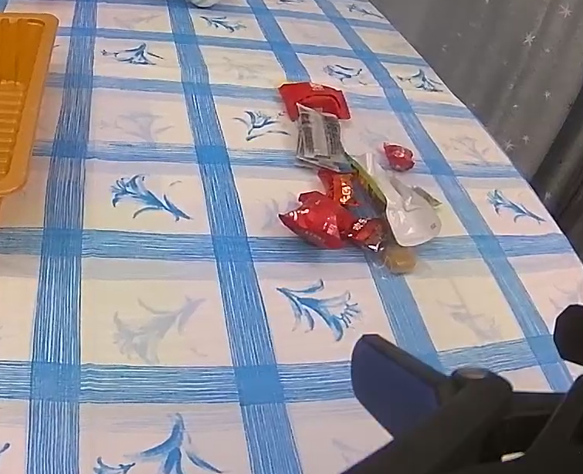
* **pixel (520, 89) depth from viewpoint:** 129 centimeters
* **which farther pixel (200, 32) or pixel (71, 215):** Pixel (200, 32)
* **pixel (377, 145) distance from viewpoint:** 56 centimeters
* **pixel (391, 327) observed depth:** 39 centimeters
